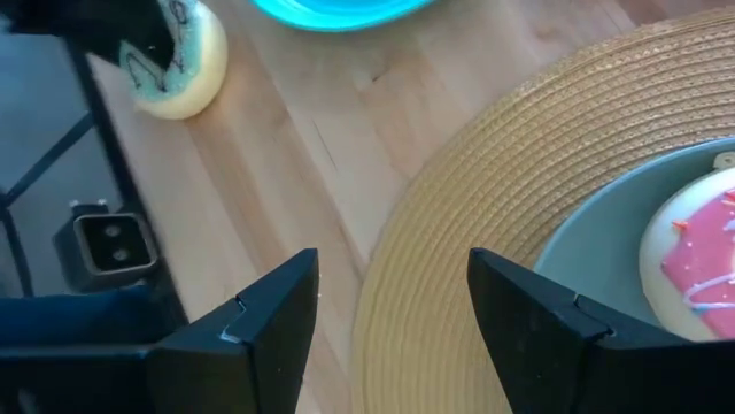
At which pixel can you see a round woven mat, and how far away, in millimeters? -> (x=504, y=173), 192 mm
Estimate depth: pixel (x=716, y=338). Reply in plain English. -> Depth: 134 mm.
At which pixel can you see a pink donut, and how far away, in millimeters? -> (x=701, y=259), 137 mm
